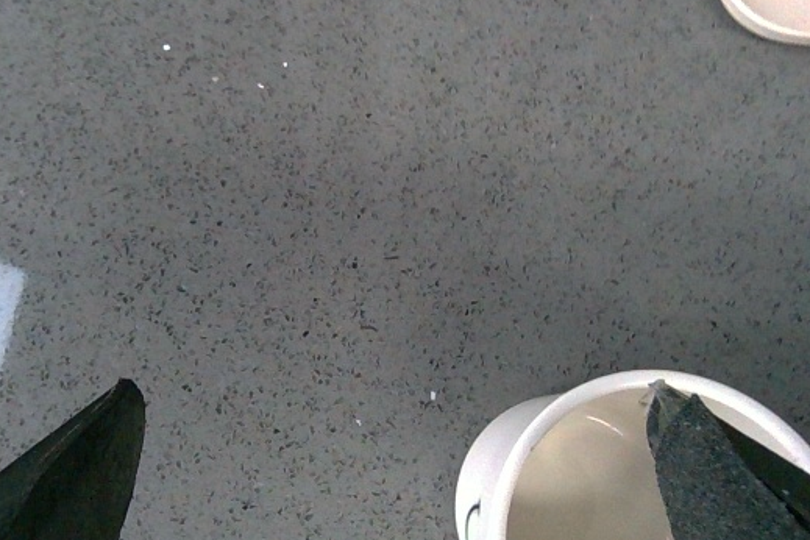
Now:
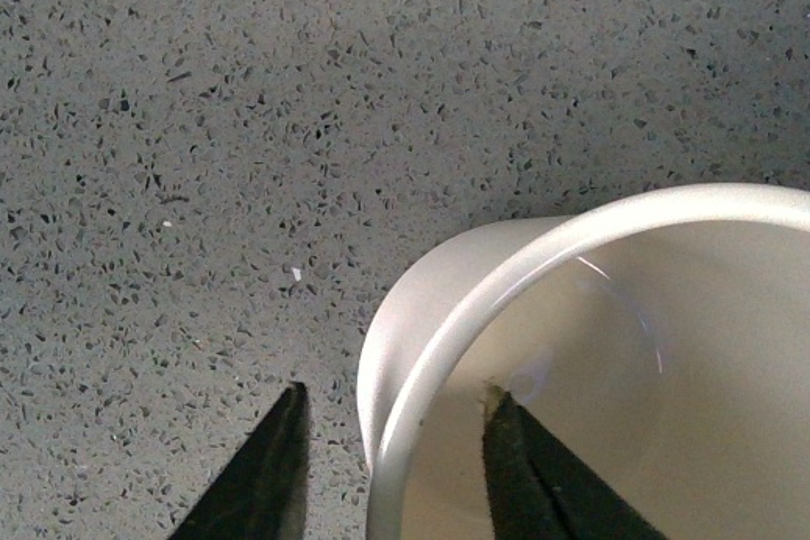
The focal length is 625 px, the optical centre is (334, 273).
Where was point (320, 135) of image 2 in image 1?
[468, 313]
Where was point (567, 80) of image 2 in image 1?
[631, 319]
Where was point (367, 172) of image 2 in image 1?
[492, 343]
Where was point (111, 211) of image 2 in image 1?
[328, 325]
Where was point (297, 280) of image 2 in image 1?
[432, 399]
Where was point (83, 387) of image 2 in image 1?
[277, 430]
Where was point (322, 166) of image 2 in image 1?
[465, 332]
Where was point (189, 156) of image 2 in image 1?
[385, 305]
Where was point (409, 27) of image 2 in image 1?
[536, 264]
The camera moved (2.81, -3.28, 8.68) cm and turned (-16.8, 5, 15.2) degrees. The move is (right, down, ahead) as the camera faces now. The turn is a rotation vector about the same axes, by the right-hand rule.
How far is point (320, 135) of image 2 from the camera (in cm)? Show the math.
Same point in image 1: (468, 313)
Lens distortion: small
Without the rotation = (468, 313) rotated by (16.8, -5, -15.2) degrees = (397, 99)
Parallax in x = 397 - 320 = 77 px
Pixels from centre = 397 - 334 = 63 px
Depth = (focal length · move right - pixels from centre · move ahead) / parallax = (625 · 2.81 - 63 · 8.68) / 77 = (1756.25 - 546.84) / 77 = 1209.41 / 77 = 15.7 cm
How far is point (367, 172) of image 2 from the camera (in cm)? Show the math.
Same point in image 1: (492, 343)
Lens distortion: small
Without the rotation = (492, 343) rotated by (16.8, -5, -15.2) degrees = (426, 123)
Parallax in x = 426 - 367 = 59 px
Pixels from centre = 426 - 334 = 92 px
Depth = (focal length · move right - pixels from centre · move ahead) / parallax = (625 · 2.81 - 92 · 8.68) / 59 = (1756.25 - 798.56) / 59 = 957.69 / 59 = 16.2 cm
